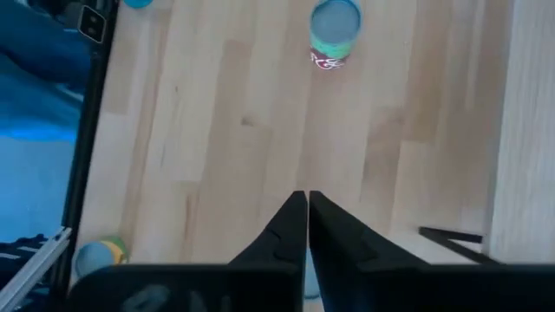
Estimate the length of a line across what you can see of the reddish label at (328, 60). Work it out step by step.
Actual size ≈ 4.7 cm
Edge pixels: (312, 56), (343, 65)
Size in the image = sqrt((343 - 312)^2 + (65 - 56)^2) = 32 px
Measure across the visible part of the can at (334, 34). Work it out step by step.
Actual size ≈ 5.7 cm
Edge pixels: (310, 34), (357, 34)
Size in the image = 357 - 310 = 47 px
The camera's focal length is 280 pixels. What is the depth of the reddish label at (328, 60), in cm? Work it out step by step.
Depth = focal length * actual size / size in the image = 280 * 4.7 / 32 = 41.1 cm
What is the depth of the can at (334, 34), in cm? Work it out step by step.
Depth = focal length * actual size / size in the image = 280 * 5.7 / 47 = 34.0 cm
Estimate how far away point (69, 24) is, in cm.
40.6
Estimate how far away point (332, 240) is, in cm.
7.0
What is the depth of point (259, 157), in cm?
42.2
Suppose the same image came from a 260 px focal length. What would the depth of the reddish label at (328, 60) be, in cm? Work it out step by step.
Depth = focal length * actual size / size in the image = 260 * 4.7 / 32 = 38.2 cm
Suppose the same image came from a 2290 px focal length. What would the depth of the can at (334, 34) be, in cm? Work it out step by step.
Depth = focal length * actual size / size in the image = 2290 * 5.7 / 47 = 277.7 cm
